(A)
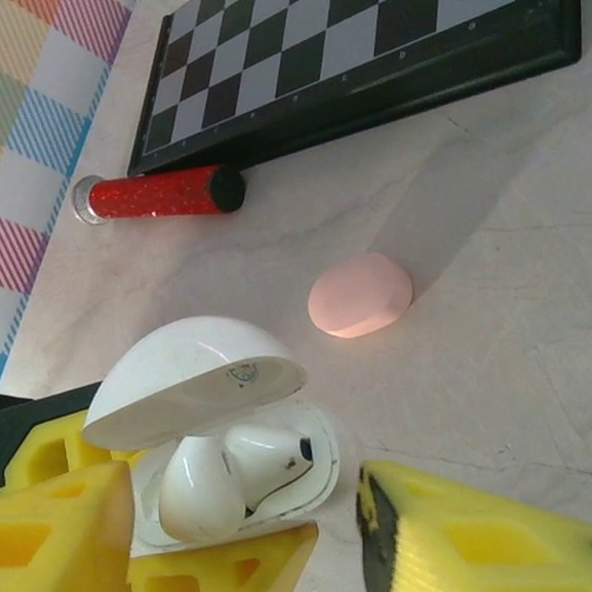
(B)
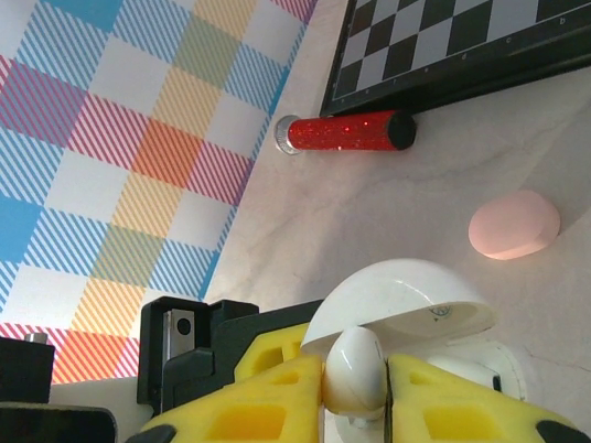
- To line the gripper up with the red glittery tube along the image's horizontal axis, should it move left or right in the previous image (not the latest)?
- Left
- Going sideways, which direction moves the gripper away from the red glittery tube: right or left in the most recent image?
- Left
